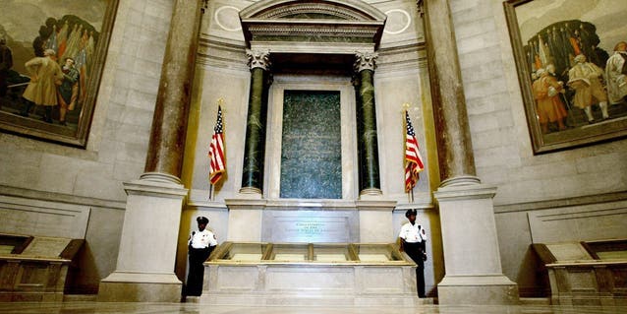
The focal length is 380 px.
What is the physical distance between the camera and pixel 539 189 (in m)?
8.07

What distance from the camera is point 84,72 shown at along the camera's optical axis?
870 centimetres

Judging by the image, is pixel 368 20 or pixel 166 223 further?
pixel 368 20

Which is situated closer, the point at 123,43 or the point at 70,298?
the point at 70,298

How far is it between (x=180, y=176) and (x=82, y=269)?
107 inches

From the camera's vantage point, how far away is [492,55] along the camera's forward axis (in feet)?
30.8

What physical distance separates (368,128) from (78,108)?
6.73 metres

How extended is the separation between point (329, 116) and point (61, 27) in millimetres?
6697

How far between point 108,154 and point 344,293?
6.13 metres

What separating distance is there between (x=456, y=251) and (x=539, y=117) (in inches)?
157

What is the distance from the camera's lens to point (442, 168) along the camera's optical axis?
7914mm

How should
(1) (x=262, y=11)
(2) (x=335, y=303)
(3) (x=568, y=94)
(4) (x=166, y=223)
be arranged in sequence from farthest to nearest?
(1) (x=262, y=11) > (3) (x=568, y=94) > (4) (x=166, y=223) > (2) (x=335, y=303)

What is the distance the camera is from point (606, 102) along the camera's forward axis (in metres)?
7.76

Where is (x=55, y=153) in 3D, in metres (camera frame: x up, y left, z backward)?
(0.08, 5.44, -7.93)

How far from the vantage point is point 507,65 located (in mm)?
9159

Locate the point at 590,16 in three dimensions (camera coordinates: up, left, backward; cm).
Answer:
(311, -613, -833)

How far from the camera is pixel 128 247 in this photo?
648cm

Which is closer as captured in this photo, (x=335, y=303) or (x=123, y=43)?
(x=335, y=303)

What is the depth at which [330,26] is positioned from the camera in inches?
391

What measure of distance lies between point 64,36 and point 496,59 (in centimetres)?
1022

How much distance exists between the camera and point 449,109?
8181 millimetres

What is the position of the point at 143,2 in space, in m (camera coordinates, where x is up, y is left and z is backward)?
(4.07, 4.47, -9.93)

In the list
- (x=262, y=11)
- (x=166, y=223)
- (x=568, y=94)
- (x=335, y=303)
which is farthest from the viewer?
(x=262, y=11)
